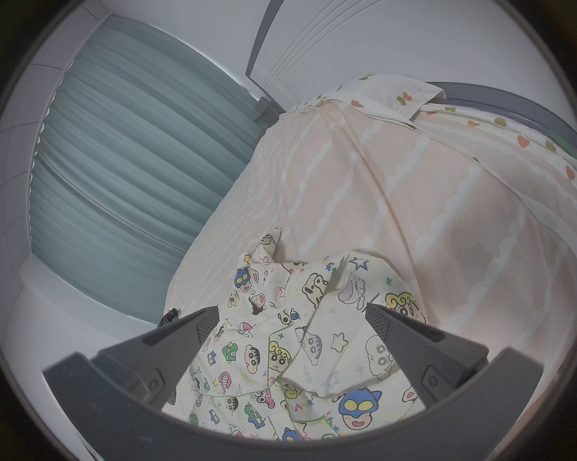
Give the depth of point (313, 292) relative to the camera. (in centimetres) 18.8 centimetres
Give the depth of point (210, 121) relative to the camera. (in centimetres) 111.2 centimetres
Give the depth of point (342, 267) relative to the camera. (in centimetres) 17.8 centimetres
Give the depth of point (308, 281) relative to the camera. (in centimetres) 19.8 centimetres
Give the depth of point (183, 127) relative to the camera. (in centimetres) 104.1 centimetres
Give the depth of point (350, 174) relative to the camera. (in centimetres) 21.1 centimetres
